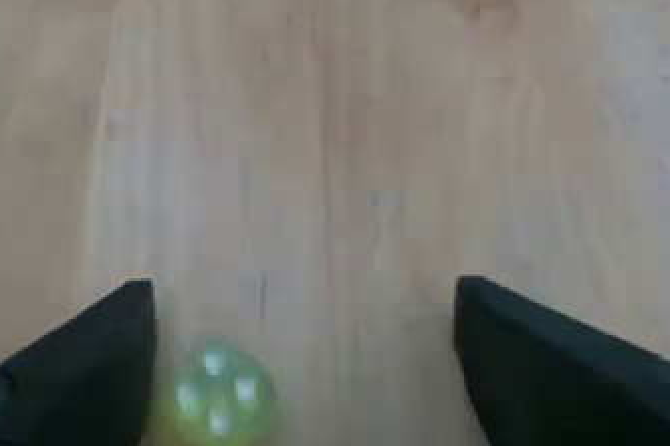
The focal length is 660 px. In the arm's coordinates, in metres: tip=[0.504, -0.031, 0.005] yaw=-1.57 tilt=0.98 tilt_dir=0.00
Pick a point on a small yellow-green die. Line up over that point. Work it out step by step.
Small yellow-green die: at (225, 404)
Spot straight below the gripper: (303, 308)
Gap right in the image ≈ -0.013 m
Gap up in the image ≈ -0.020 m
Image right, in the arm's axes = (cos(yaw), sin(yaw)) = (cos(-1.57), sin(-1.57)) = (0.001, -1.000)
Image up, in the arm's axes = (-sin(yaw), cos(yaw)) = (1.000, 0.001)
Move = gap right * image right + gap up * image up = -0.013 * (0.001, -1.000) + (-0.020) * (1.000, 0.001) = (-0.020, 0.013) m
New position = tip + move = (0.504, -0.031) + (-0.020, 0.013) = (0.484, -0.018) m
Distance to move = sqrt((-0.020)^2 + 0.013^2) = 0.024 m
Lined up to begin with (within 0.02 m)? 0.024 >= 0.02, so no
